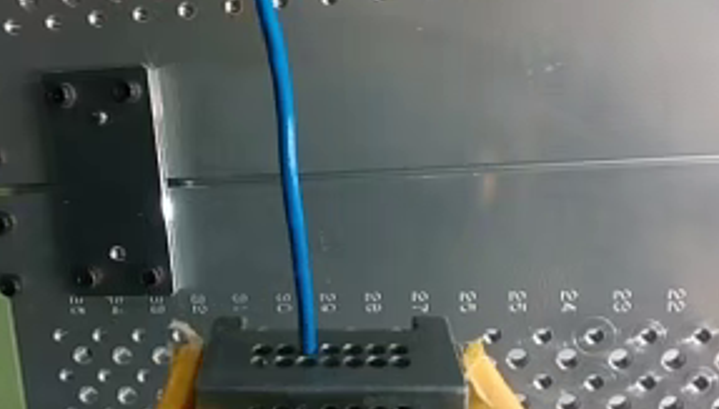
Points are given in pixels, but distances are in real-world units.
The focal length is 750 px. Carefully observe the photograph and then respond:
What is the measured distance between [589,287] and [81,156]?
0.223 meters

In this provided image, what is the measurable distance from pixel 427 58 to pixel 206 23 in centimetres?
9.1

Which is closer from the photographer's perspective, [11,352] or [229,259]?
[229,259]

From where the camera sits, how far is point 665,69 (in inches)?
11.48

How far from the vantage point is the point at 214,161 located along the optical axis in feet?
1.061

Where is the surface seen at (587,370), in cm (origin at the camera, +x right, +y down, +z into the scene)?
(9.4, 6.9, 31.4)

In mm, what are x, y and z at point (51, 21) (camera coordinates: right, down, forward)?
(-132, -78, 324)

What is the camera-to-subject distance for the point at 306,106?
0.313 m

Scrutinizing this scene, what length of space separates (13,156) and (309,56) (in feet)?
0.471

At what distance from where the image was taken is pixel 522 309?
31.4 centimetres

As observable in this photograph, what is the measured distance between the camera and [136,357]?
0.344 m

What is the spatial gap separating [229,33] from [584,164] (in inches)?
5.96

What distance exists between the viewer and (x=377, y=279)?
321 mm

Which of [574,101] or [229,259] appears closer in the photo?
[574,101]

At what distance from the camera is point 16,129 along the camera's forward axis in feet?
1.096

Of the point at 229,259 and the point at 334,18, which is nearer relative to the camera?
the point at 334,18

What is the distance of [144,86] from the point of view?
31.7 cm
